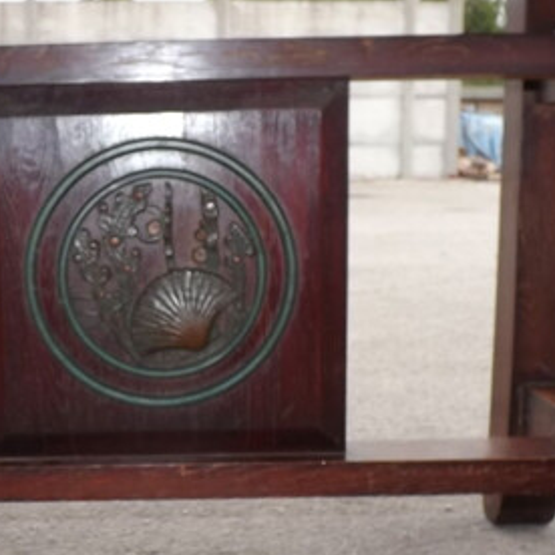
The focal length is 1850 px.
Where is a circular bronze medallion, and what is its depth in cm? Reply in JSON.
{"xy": [161, 272], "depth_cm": 182.2}
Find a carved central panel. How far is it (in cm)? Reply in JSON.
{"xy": [159, 268], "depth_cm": 182.2}
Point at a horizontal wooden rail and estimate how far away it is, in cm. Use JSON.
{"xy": [157, 65], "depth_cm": 167.8}
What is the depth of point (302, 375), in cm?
183.2
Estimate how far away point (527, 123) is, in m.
2.15
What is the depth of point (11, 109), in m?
1.77
